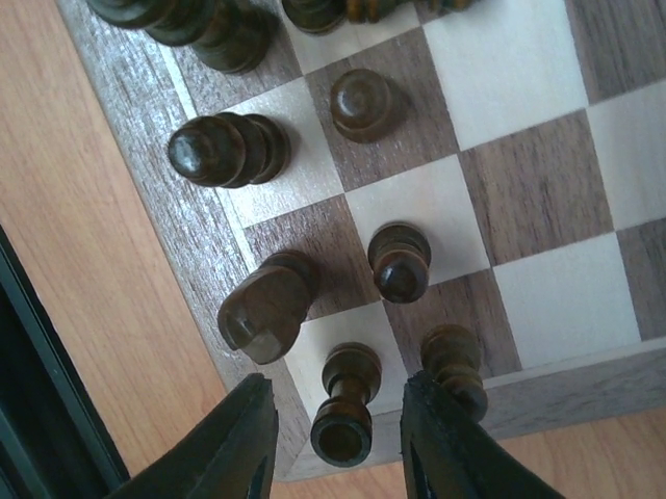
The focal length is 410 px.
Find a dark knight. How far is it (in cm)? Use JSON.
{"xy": [260, 307], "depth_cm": 7.9}
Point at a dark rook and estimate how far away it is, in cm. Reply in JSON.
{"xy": [343, 411], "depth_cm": 8.9}
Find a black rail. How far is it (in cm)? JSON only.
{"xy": [31, 395], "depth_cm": 17.9}
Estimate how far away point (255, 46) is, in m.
0.094
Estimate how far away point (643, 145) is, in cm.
9.3
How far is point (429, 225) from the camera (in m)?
0.105
